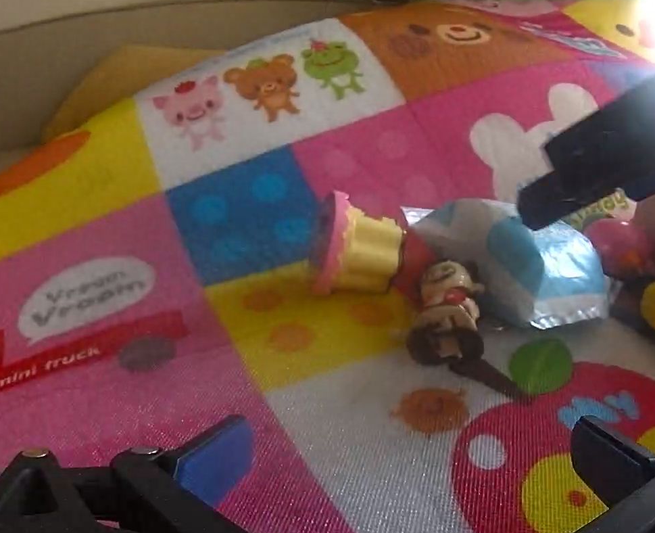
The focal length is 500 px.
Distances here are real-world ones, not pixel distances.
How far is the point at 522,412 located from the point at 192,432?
0.135 metres

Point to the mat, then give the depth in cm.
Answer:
[71,270], 30.3 cm

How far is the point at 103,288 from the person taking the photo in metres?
0.288

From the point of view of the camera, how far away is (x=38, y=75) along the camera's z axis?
0.932 meters

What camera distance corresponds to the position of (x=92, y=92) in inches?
29.85

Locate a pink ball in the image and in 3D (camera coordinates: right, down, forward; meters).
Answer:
[615,247], at (0.179, -0.014, 0.281)

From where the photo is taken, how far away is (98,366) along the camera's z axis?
22.0cm

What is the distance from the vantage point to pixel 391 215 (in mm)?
349

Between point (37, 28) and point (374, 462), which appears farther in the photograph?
point (37, 28)

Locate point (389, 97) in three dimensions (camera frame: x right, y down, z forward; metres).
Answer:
(0.045, -0.135, 0.385)

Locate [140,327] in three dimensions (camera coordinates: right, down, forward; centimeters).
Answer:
(-9.8, 3.0, 25.0)

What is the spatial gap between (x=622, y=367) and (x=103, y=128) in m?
0.389

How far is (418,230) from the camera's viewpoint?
28.2 centimetres

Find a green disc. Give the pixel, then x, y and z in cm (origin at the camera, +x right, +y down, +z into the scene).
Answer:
(541, 365), at (10.0, 4.7, 22.1)

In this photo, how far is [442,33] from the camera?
16.70 inches

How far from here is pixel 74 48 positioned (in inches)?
36.33

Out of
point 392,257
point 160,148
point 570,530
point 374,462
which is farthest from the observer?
point 160,148

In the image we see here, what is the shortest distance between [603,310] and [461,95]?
0.227 metres

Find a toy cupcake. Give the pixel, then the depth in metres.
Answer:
(358, 250), 0.257 metres

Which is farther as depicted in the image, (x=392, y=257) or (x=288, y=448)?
(x=392, y=257)

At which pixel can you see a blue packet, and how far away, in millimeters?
(534,274), 221 millimeters

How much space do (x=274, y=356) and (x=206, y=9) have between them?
919mm
